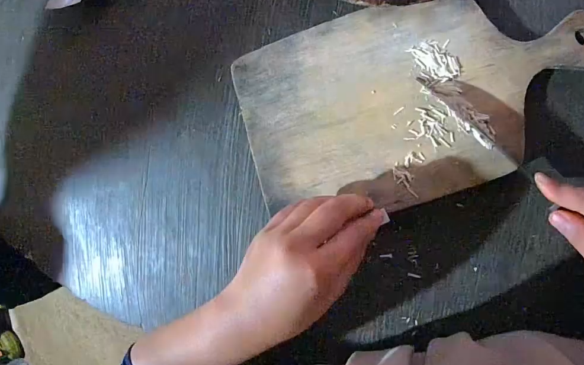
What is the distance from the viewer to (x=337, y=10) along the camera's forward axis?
28.9 cm

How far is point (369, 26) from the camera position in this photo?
262mm

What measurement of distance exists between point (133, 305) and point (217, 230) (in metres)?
0.167

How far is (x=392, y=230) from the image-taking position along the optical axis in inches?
11.23

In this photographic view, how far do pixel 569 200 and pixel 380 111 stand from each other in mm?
158

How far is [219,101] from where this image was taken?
1.079 ft

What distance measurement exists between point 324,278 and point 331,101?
0.443 ft

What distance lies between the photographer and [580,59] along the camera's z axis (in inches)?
8.22

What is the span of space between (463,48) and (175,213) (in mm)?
304

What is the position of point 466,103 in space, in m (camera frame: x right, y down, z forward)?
(0.130, -0.057, 0.245)

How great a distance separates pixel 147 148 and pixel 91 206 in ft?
0.413

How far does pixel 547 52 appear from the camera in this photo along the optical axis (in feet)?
0.715

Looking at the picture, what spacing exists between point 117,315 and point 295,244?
31.8 cm

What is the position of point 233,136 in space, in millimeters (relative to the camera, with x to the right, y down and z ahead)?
(-54, -41, 327)

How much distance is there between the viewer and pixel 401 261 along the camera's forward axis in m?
0.285

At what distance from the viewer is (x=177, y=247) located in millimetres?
358

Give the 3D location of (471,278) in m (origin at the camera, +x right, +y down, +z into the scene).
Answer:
(0.144, 0.084, 0.267)

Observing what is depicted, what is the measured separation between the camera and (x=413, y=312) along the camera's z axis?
0.285m
